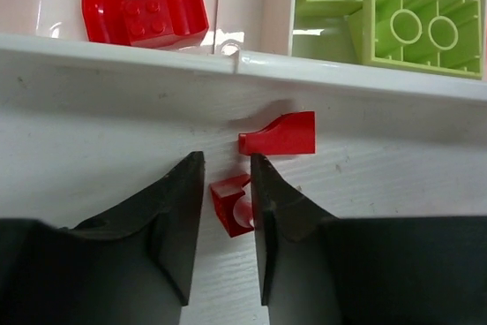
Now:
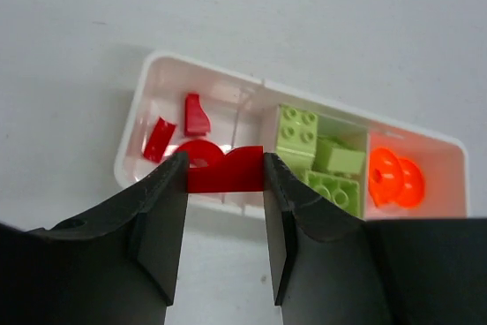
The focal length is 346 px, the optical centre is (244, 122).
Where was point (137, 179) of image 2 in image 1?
[44, 44]
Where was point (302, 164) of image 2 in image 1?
out of view
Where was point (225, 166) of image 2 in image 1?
moved
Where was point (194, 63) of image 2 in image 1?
out of view
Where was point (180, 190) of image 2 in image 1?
on the gripper
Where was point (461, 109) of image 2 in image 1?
out of view
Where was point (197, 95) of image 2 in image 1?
out of view
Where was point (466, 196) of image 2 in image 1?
out of view
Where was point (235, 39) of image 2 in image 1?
out of view
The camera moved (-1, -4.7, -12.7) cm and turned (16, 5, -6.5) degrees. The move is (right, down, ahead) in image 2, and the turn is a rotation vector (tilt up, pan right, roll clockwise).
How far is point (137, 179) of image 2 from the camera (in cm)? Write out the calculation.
Match in image 1: (44, 44)
Lens distortion: small
Without the rotation = (44, 44) rotated by (-16, -5, 6.5) degrees = (14, 116)
Parallax in x = 14 - 137 = -123 px
Pixels from centre = 14 - 244 = -230 px
Depth = (focal length * move right - pixels from centre * move ahead) / parallax = (346 * (-1) - (-230) * (-12.7)) / (-123) = (-346 - 2921) / (-123) = -3267 / (-123) = 26.6 cm
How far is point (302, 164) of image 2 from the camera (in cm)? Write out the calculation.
Match in image 1: out of view, so can't triangulate
Depth by eye ~ 26.9 cm
